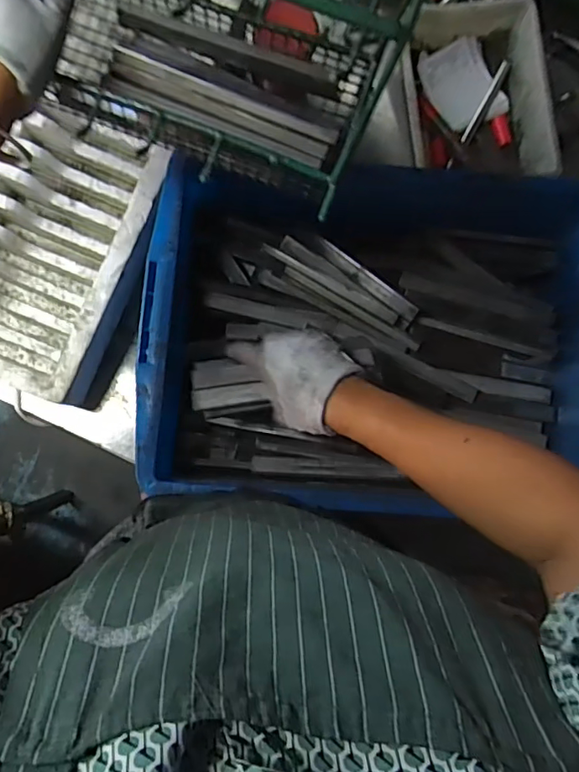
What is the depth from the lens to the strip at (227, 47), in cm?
43.0
